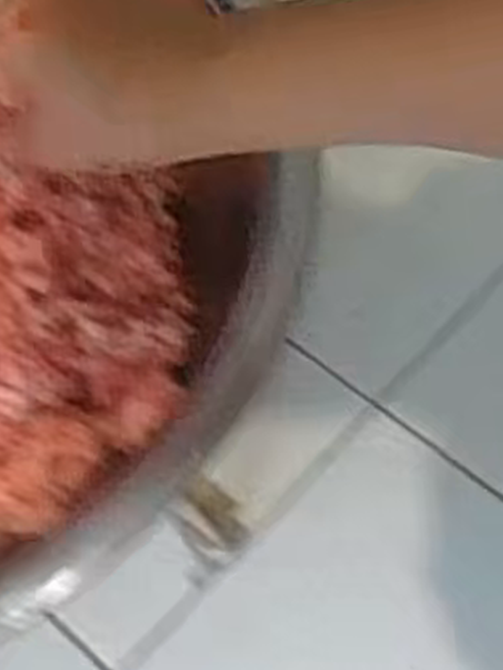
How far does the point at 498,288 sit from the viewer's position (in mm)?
1228

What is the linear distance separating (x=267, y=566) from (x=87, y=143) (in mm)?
780

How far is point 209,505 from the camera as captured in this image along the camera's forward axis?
1.111 metres

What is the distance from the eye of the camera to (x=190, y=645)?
3.522 feet

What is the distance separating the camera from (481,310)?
4.040 ft

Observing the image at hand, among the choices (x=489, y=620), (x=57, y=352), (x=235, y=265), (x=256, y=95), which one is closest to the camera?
(x=256, y=95)

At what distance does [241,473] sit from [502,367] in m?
0.320

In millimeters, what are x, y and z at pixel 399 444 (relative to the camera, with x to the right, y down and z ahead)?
(156, 117, 1208)

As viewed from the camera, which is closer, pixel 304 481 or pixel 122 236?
pixel 122 236

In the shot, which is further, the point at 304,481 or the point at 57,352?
the point at 304,481

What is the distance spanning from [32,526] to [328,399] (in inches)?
22.48

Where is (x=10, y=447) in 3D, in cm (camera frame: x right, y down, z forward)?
(-14.7, 6.9, 67.0)

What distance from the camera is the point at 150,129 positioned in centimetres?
41.2

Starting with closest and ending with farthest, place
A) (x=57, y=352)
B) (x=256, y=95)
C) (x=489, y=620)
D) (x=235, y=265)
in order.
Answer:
(x=256, y=95)
(x=57, y=352)
(x=235, y=265)
(x=489, y=620)

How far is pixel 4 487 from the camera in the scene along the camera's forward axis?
0.653m

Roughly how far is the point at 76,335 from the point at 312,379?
53.6cm

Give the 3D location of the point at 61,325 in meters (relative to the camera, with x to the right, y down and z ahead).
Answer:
(-0.117, -0.006, 0.680)

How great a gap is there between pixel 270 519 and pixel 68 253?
519 millimetres

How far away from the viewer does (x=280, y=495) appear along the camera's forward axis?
115.8 cm

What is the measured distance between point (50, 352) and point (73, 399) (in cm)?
3.3

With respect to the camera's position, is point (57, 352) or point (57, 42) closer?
point (57, 42)

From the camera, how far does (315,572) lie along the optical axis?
1144 millimetres

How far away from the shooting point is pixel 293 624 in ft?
3.646
